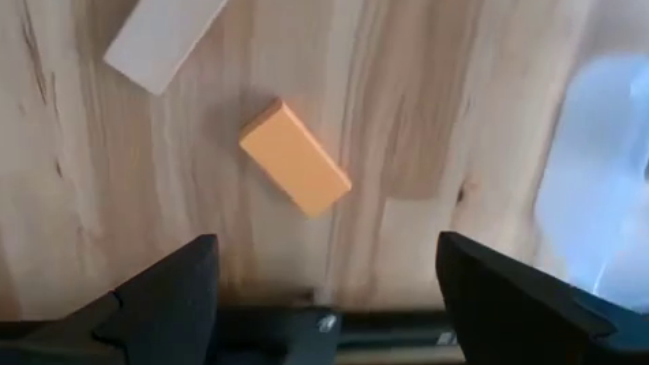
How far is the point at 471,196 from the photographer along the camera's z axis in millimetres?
285

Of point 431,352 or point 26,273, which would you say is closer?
point 26,273

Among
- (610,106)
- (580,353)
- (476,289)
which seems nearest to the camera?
(580,353)

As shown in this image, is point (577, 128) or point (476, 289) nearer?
point (476, 289)

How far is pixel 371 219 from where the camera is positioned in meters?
0.28

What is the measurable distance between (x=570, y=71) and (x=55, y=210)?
30.0 cm

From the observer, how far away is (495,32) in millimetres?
238

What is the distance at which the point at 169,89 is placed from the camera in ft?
0.72

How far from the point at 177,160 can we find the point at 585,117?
0.780 feet

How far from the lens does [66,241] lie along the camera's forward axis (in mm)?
248

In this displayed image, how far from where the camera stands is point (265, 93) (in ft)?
0.75

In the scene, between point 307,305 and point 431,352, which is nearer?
point 307,305

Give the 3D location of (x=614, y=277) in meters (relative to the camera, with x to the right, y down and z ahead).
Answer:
(0.210, 0.069, 0.338)

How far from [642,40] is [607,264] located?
0.522ft

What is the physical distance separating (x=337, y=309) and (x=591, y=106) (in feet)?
0.64

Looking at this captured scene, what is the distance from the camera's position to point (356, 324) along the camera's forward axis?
12.04 inches

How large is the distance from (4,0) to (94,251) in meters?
0.14

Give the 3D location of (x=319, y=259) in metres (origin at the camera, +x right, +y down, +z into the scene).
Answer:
(-0.004, 0.049, 0.287)

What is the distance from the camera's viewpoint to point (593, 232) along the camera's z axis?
315mm

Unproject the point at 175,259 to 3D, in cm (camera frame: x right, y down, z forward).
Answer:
(-3.1, 1.6, 8.8)

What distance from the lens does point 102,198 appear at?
239mm

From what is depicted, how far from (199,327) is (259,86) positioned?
6.28 inches

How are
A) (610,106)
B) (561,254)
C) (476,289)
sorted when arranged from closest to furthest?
(476,289), (610,106), (561,254)
